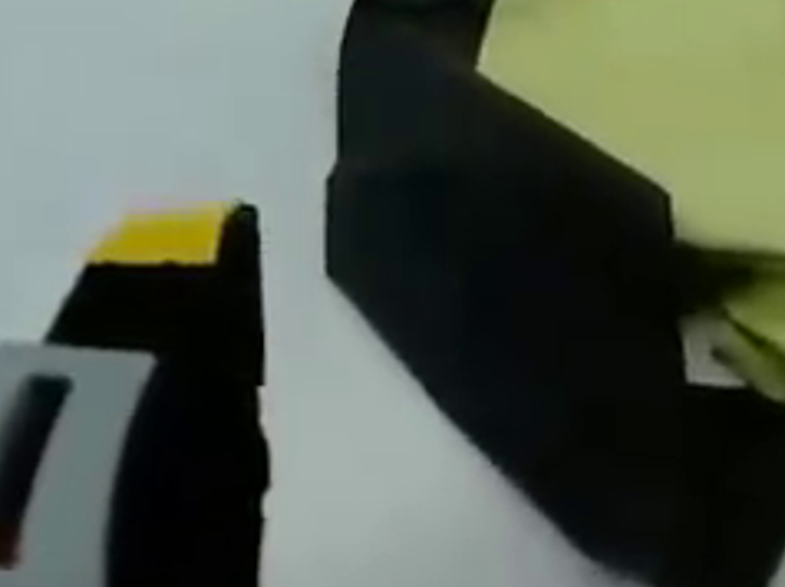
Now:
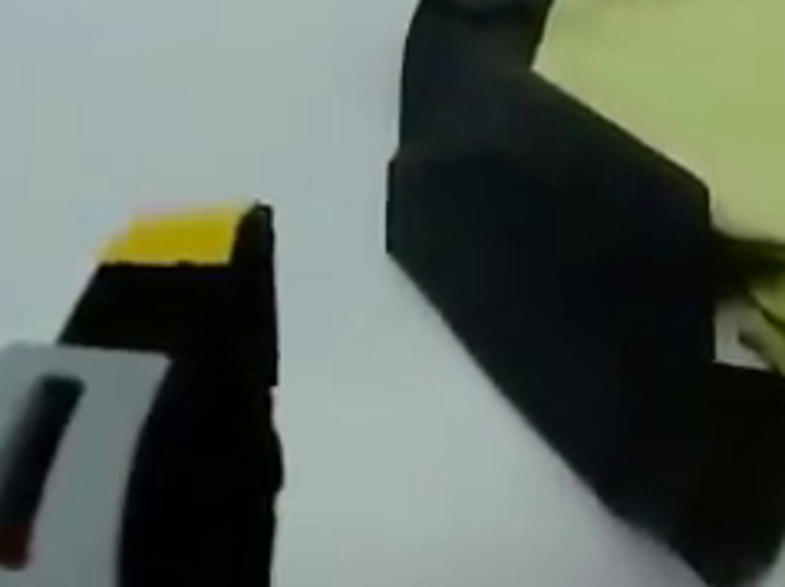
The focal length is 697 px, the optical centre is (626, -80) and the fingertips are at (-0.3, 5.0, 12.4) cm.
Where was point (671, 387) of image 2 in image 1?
[639, 412]
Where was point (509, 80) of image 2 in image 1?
[452, 83]
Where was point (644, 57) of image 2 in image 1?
[596, 52]
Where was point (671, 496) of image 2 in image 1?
[649, 534]
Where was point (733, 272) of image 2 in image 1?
[702, 284]
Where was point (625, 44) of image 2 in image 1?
[575, 38]
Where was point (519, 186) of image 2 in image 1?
[466, 199]
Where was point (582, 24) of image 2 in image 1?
[529, 18]
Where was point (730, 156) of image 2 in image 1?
[691, 159]
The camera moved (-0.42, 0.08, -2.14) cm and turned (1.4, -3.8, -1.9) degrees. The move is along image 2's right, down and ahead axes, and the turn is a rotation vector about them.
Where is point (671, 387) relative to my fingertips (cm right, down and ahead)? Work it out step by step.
In image 1: (639, 412)
Lens distortion: too large to triangulate
Depth by eye ≈ 18.4 cm
Right of the camera ≈ 1.4 cm
Down from the camera ≈ 14.8 cm
Offset = (right, down, depth) - fingertips = (1.4, 14.8, 18.4) - (-0.3, 5.0, 12.4) = (1.7, 9.8, 6.0) cm
Would the fingertips close on that exact spot? no
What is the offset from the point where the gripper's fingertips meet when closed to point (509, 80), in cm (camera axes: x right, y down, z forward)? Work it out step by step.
In image 1: (452, 83)
Lens distortion: too large to triangulate
Depth by eye ≈ 30.4 cm
Right of the camera ≈ -5.3 cm
Down from the camera ≈ 7.2 cm
Offset = (right, down, depth) - fingertips = (-5.3, 7.2, 30.4) - (-0.3, 5.0, 12.4) = (-5.0, 2.2, 18.0) cm
Would the fingertips close on that exact spot? no
